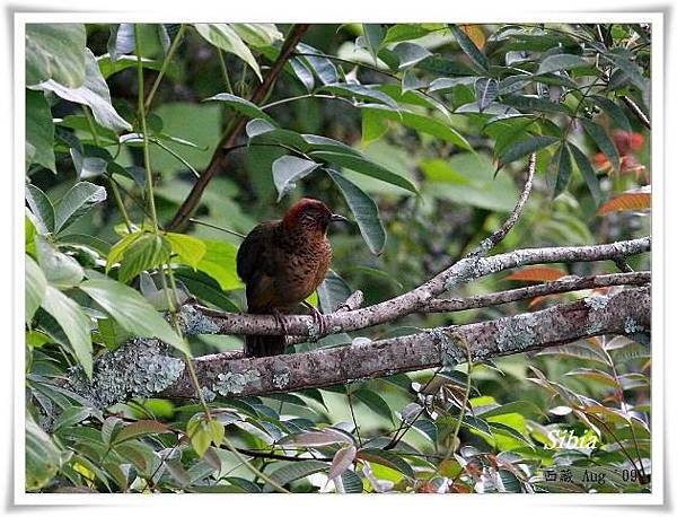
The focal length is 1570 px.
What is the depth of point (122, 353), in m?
1.54
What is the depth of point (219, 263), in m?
1.88
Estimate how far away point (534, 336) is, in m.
1.57
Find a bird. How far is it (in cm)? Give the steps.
Pixel: (284, 266)
Edge pixels: (251, 356), (311, 199)
Span in pixels = √((311 - 251)² + (356 - 199)²) = 168 px
Actual span ≈ 20.0 cm
Depth = focal length × actual span / span in pixels = 1570 × 20.0 / 168 = 186.9 cm
